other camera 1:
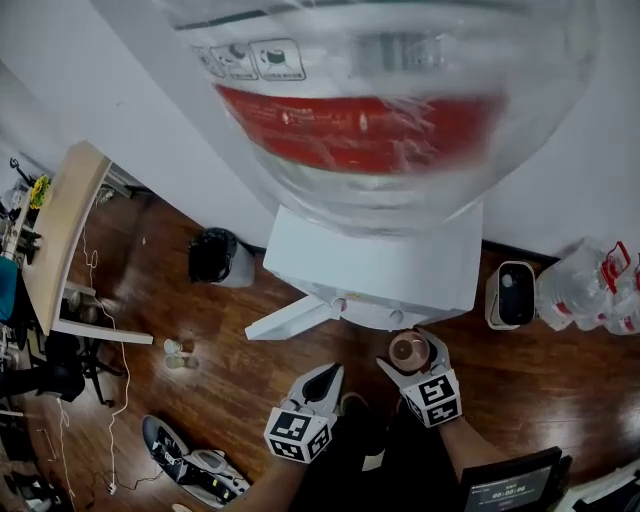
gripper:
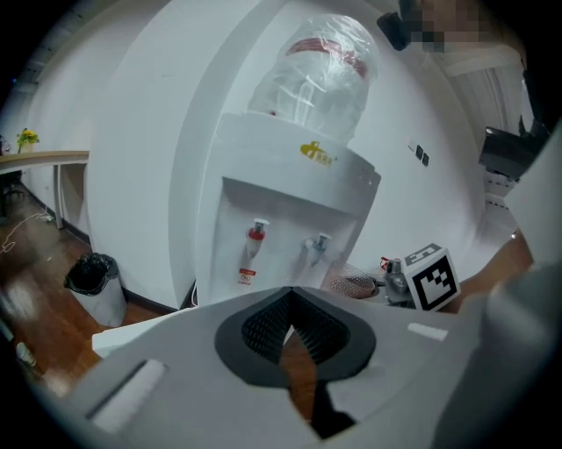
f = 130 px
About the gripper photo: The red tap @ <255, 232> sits 18.9 cm from the camera.
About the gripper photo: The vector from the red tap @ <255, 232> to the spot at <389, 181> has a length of 96.3 cm.
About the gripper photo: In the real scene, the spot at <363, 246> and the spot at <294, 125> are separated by 88.4 cm, point to point.
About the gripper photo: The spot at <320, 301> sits 8.1 cm from the camera.
